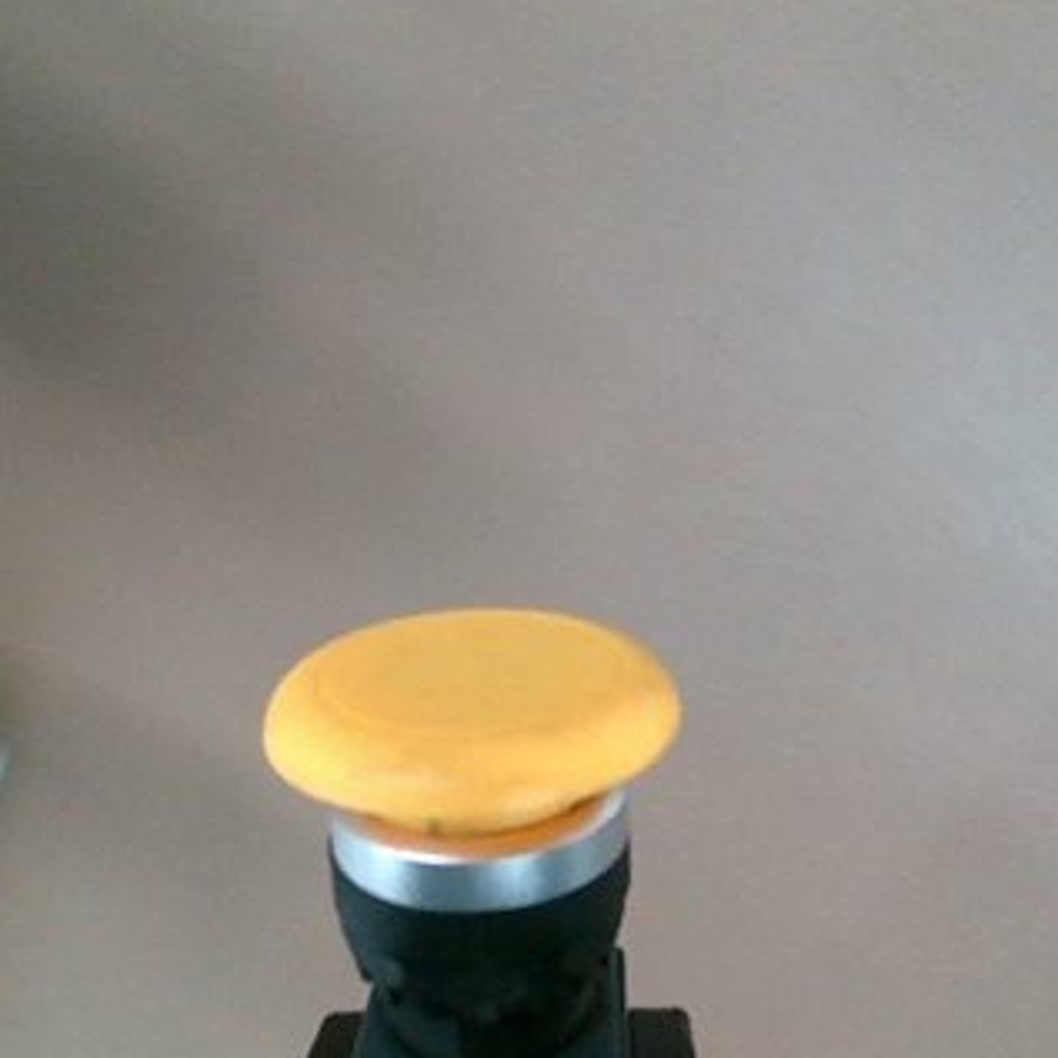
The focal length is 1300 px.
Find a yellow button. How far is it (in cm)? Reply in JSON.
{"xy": [458, 722], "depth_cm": 12.0}
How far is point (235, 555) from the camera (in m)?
0.489
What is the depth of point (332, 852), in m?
0.124
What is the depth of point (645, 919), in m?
0.524
